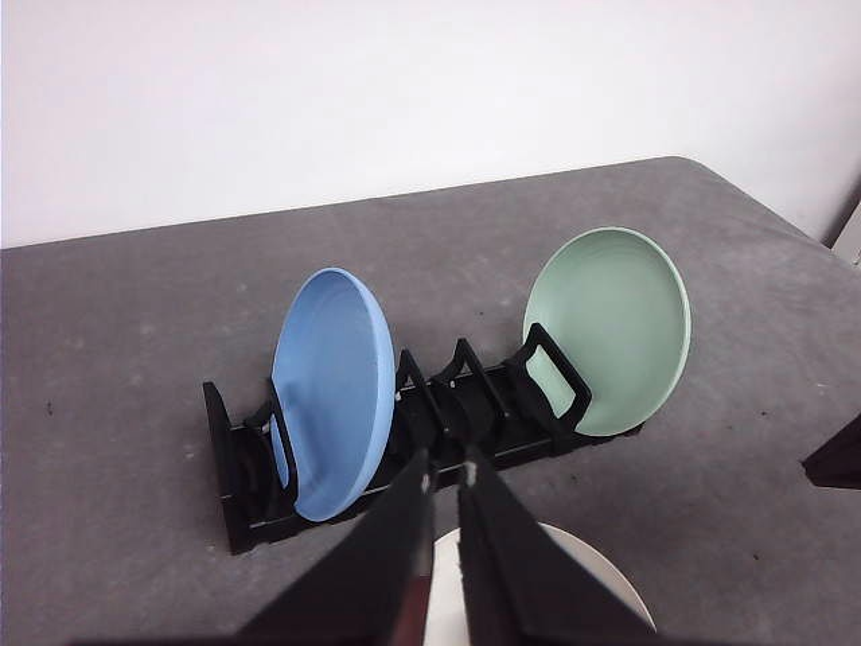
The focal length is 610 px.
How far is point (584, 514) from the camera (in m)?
0.553
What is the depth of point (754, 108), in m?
1.128
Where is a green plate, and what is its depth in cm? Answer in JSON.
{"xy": [608, 296], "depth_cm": 60.8}
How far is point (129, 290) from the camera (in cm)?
69.9
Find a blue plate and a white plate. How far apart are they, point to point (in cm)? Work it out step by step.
Blue plate: pixel (332, 369), depth ≈ 52.2 cm
White plate: pixel (447, 613), depth ≈ 46.5 cm
Gap across the image ≈ 20.5 cm
Depth gap = 52.2 - 46.5 = 5.7 cm
Straight-line distance = √(gap across the image² + depth gap²) = √(20.5² + 5.7²) = 21.3 cm
